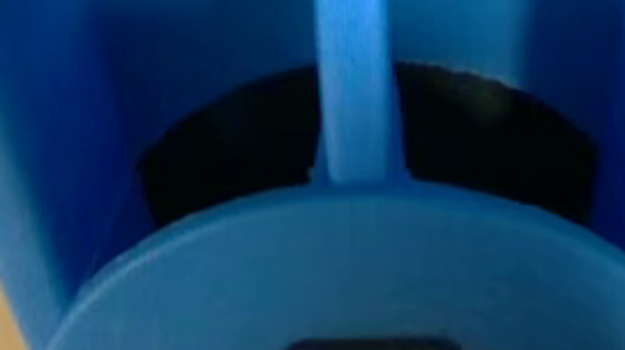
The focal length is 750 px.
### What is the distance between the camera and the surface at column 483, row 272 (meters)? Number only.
0.053

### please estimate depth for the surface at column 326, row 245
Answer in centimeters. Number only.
5.3

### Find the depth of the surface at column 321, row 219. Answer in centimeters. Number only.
5.2

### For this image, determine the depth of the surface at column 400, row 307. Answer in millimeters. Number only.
54

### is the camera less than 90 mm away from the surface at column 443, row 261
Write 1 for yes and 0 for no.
1

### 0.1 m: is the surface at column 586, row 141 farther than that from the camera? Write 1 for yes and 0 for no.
0

